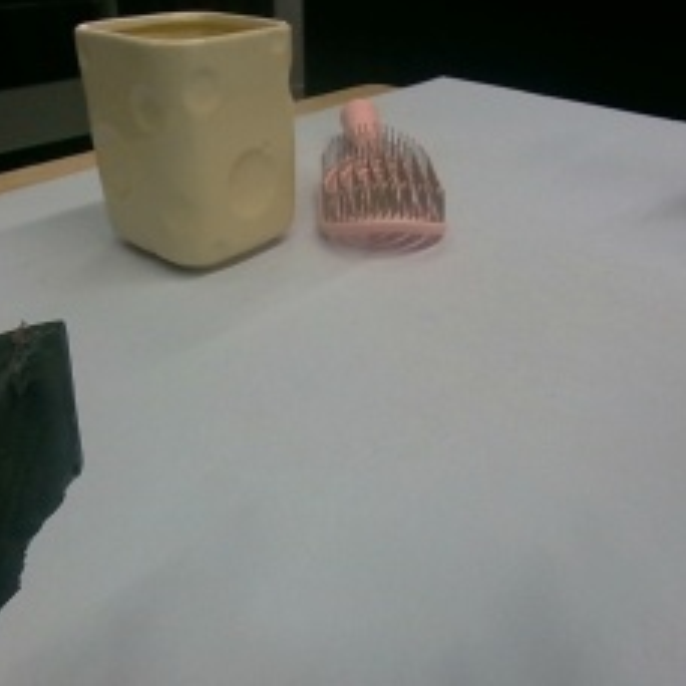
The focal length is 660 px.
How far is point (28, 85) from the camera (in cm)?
164.2
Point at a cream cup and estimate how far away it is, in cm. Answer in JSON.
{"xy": [188, 133], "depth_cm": 28.8}
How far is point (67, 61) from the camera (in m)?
1.70
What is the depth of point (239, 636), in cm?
16.6
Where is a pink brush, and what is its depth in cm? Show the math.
Location: (383, 191)
Endpoints: (320, 176), (437, 176)
Span in the image = 437 - 320 = 117 px
True span: about 6.7 cm
Distance = focal length * true span / span in the image = 660 * 6.7 / 117 = 37.8 cm
